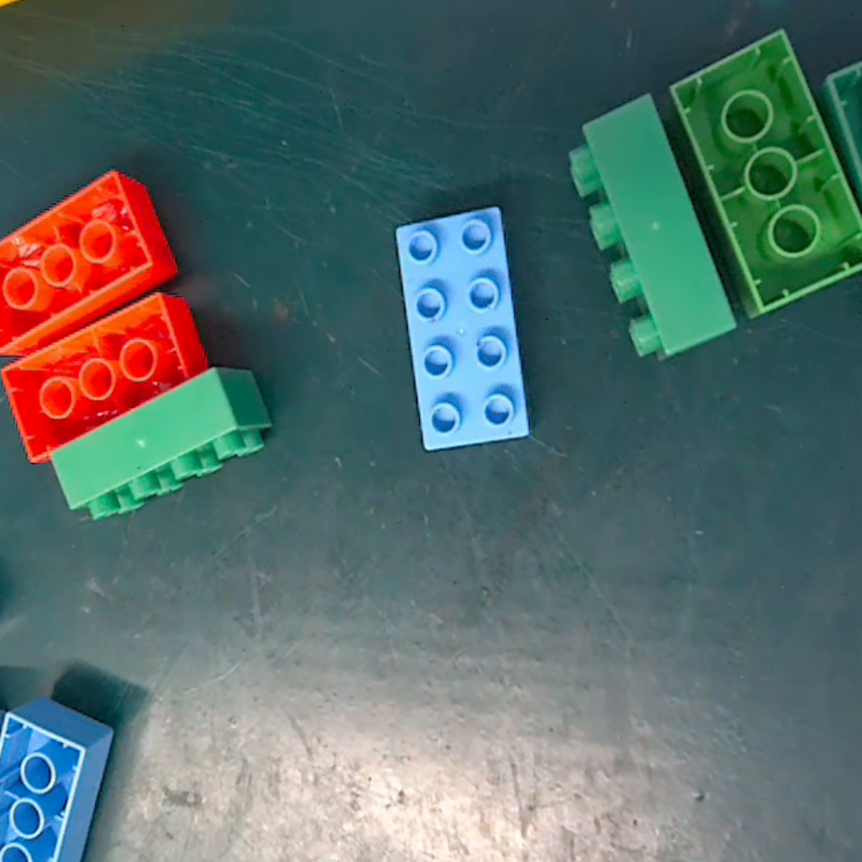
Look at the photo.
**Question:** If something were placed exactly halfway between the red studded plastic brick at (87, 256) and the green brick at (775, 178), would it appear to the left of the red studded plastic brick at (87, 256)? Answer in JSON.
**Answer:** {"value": "no"}

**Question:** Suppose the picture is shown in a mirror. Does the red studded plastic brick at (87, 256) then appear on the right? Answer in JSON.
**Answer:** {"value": "yes"}

